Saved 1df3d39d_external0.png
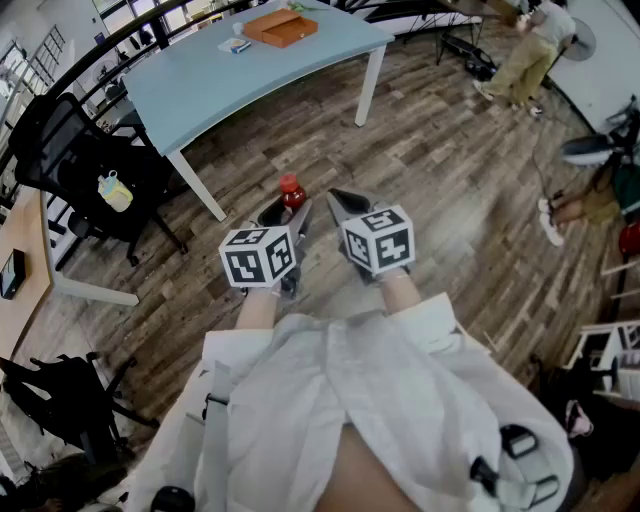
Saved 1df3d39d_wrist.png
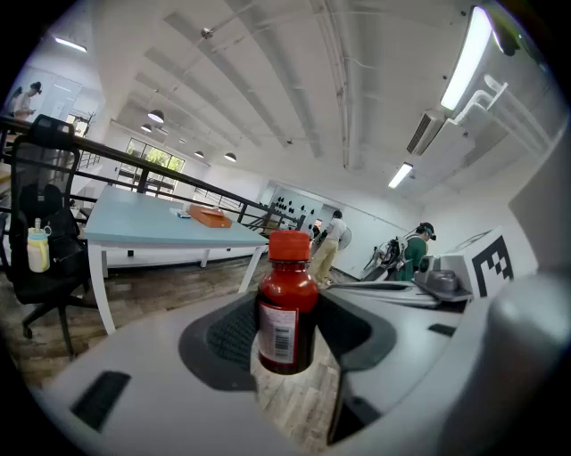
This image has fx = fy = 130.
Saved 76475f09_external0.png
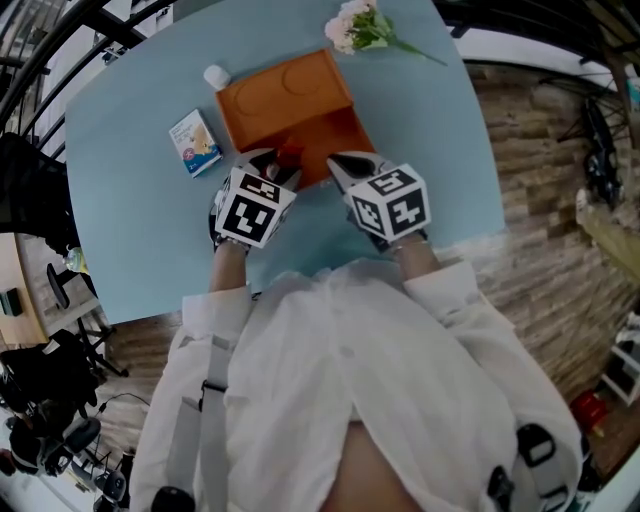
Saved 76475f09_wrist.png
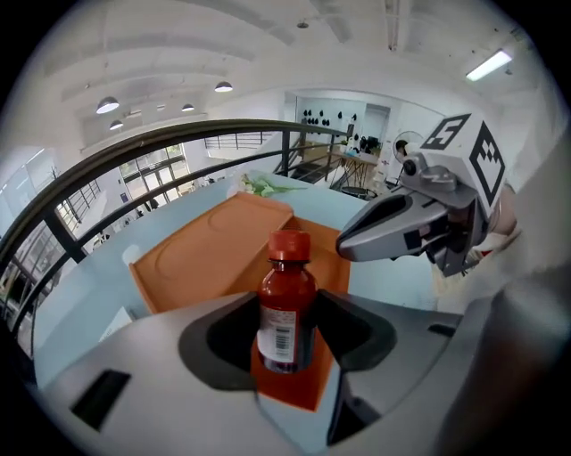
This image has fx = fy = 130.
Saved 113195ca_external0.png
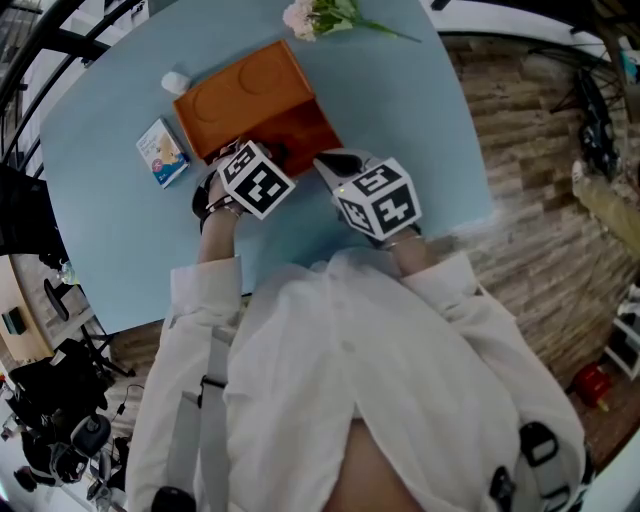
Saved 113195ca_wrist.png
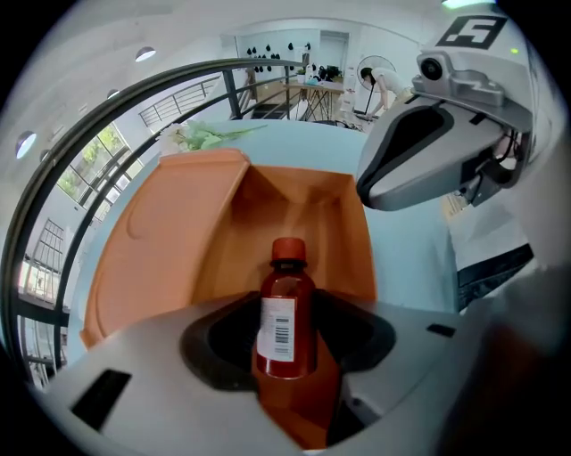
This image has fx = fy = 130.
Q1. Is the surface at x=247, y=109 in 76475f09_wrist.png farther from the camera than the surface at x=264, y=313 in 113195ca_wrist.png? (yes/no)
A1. Yes.

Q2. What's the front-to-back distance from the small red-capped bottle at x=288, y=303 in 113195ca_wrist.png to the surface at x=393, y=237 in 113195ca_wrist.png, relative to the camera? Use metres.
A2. About 0.08 metres.

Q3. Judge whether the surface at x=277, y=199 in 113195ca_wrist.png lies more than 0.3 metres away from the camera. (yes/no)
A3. No.

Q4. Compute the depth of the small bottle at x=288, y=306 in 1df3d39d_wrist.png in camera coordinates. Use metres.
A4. About 0.08 metres.

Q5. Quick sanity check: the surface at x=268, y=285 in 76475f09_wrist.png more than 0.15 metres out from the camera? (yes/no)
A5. No.

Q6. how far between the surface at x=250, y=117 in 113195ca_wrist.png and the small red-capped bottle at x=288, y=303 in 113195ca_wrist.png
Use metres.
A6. About 3.27 metres.

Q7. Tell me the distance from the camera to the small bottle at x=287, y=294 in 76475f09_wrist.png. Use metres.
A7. About 0.08 metres.

